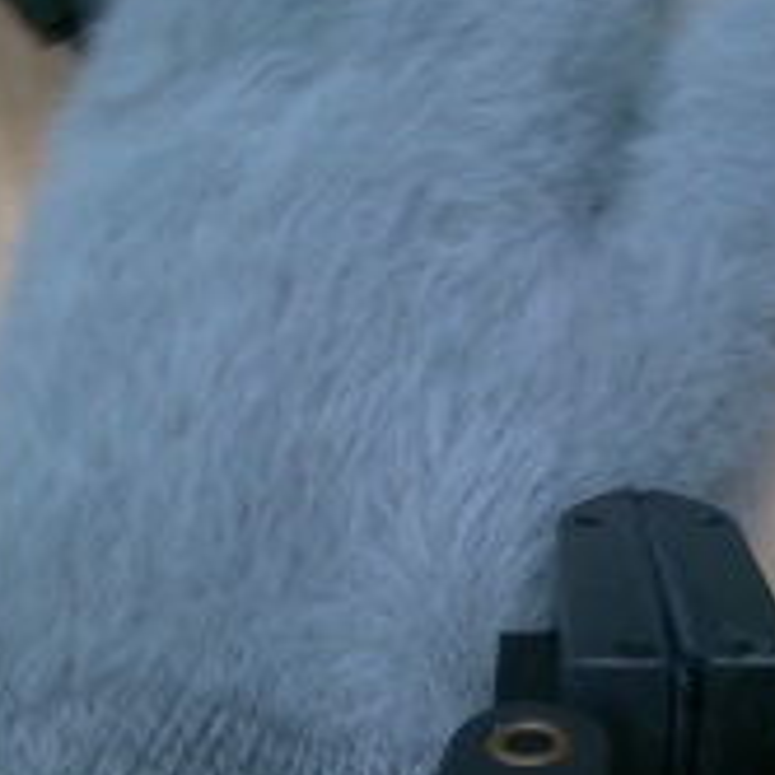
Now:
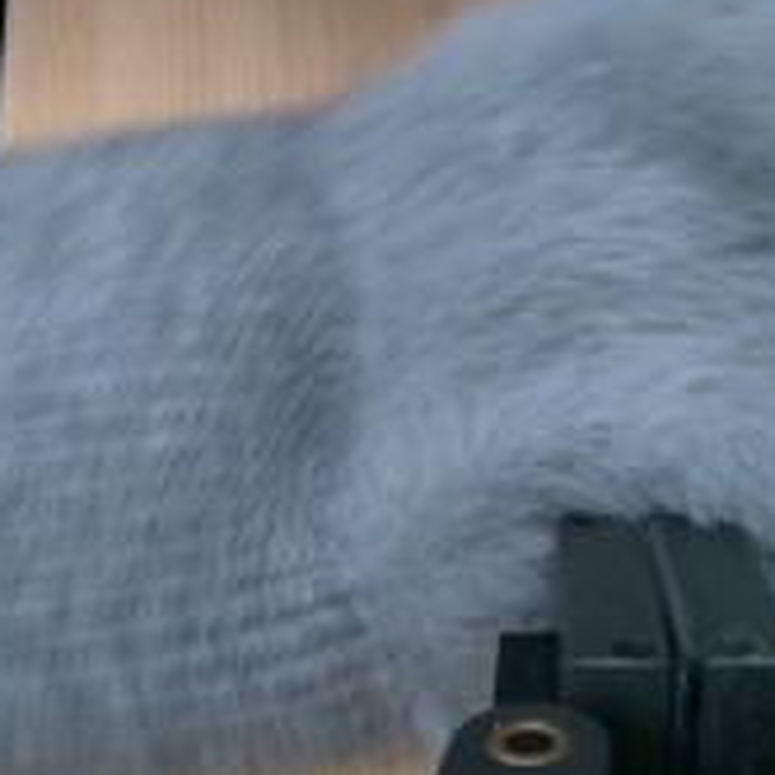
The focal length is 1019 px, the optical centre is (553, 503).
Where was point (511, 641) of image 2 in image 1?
on the gripper
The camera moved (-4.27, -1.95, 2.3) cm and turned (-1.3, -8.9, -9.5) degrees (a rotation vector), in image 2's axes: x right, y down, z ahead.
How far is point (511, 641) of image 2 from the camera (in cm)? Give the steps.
In image 1: it moves with the camera, so can't triangulate
Estimated depth ≈ 8.8 cm
